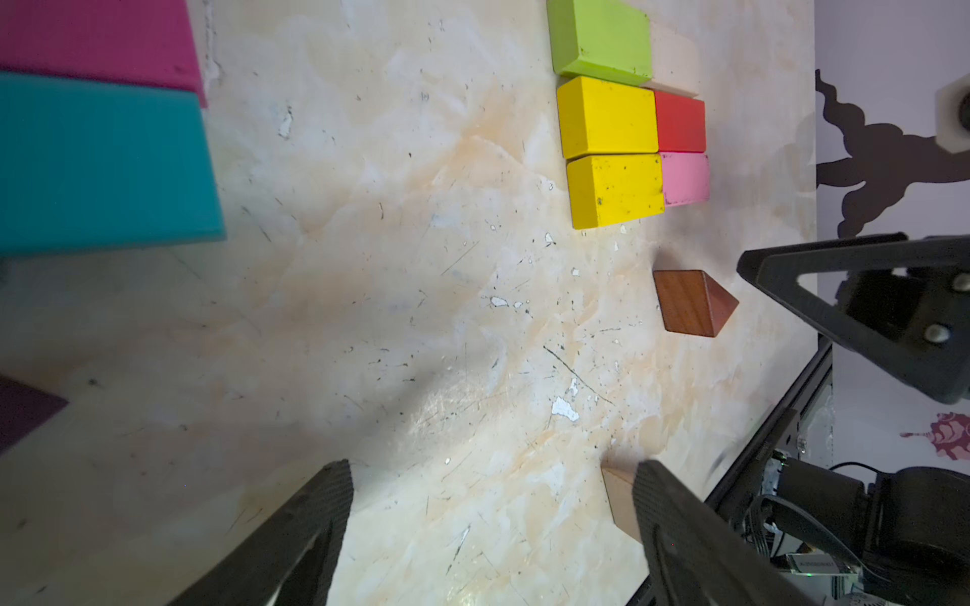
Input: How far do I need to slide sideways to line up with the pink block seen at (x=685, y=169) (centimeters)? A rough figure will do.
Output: Right: 12 centimeters
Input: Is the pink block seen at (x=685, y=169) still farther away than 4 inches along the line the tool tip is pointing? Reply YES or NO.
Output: YES
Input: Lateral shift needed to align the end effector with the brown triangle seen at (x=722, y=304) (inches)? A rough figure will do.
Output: Right: 5 inches
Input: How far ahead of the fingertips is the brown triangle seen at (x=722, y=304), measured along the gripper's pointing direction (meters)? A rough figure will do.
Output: 0.11 meters
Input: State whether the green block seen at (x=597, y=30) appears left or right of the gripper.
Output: Right
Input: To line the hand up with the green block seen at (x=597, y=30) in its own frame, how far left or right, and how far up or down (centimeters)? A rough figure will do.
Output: Right: 5 centimeters, then up: 12 centimeters
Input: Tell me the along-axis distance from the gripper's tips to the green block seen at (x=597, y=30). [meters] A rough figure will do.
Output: 0.12 meters
